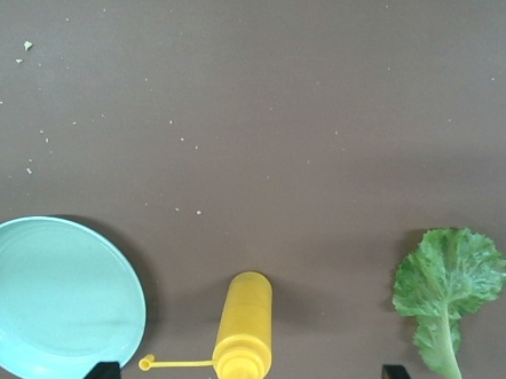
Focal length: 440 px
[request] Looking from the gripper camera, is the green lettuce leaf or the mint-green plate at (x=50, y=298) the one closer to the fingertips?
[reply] The green lettuce leaf.
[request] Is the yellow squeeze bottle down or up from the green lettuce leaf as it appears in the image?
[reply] Down.
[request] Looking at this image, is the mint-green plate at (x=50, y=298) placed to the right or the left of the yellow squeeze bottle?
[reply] Left.
